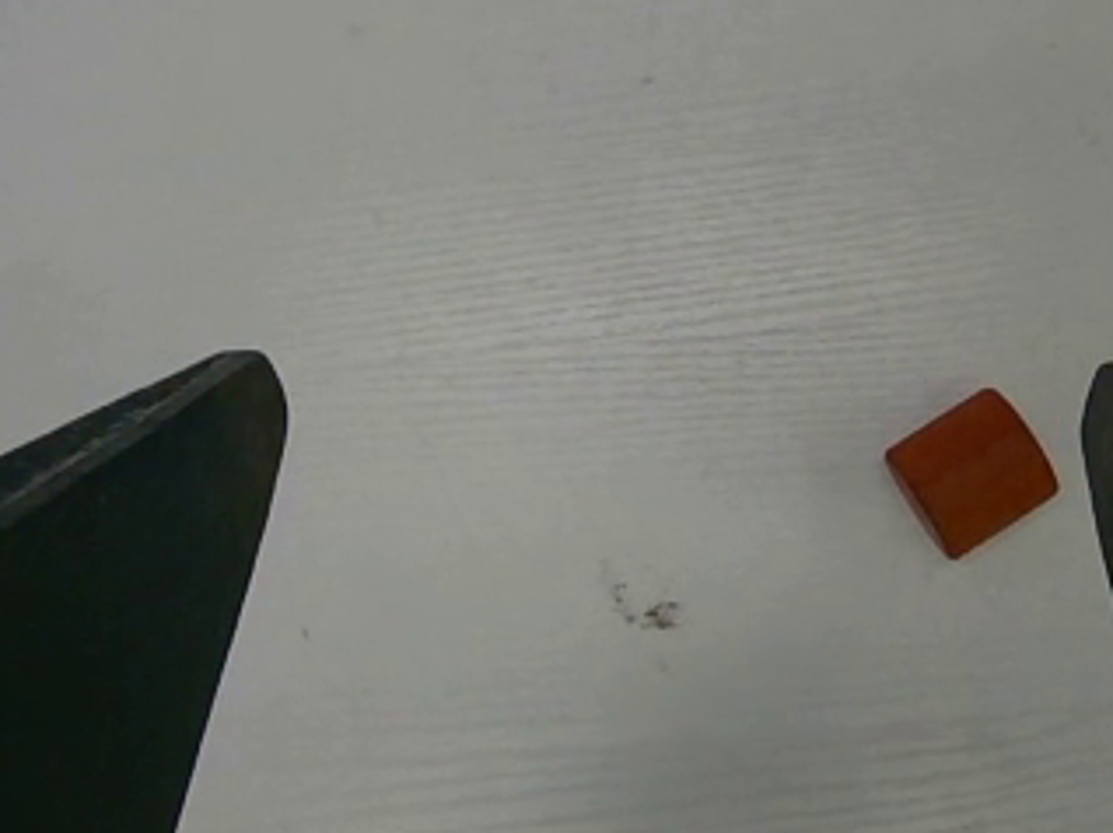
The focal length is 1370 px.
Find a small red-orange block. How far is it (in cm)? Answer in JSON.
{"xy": [974, 470], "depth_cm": 30.5}
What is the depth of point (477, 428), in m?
0.328
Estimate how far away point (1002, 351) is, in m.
0.329
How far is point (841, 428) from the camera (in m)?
0.326
